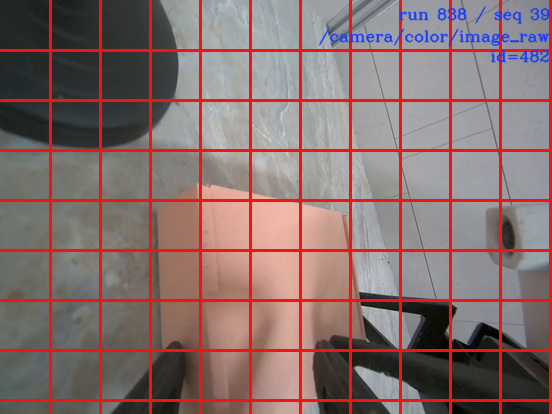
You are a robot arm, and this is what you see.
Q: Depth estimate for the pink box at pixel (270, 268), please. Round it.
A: 12 centimeters.
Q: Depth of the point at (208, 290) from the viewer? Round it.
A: 9 centimeters.
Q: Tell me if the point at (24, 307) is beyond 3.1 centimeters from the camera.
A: Yes.
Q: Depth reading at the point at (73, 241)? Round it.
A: 9 centimeters.
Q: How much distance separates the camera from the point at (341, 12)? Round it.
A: 45 centimeters.
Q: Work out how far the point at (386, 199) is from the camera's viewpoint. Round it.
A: 49 centimeters.
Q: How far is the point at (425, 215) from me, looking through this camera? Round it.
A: 46 centimeters.
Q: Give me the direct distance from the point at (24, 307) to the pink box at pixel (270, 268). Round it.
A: 10 centimeters.
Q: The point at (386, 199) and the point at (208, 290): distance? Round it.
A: 48 centimeters.
